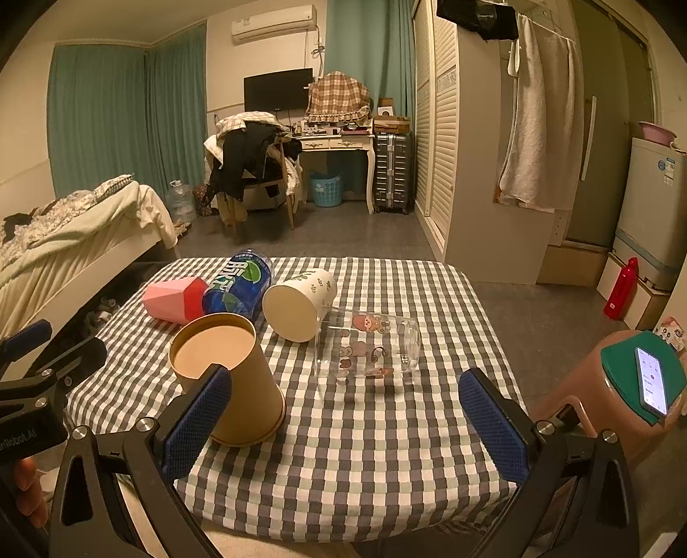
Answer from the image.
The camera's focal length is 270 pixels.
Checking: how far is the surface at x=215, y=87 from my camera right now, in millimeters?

It's 2229 millimeters away.

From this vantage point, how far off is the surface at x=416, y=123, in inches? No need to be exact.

That's 87 inches.

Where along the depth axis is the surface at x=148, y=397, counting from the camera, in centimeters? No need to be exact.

Maybe 21 centimeters.

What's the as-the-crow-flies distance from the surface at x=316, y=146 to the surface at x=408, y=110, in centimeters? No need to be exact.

Just about 97 centimeters.

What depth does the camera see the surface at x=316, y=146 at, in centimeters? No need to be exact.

It's 209 centimeters away.

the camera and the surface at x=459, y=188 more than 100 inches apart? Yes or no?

no

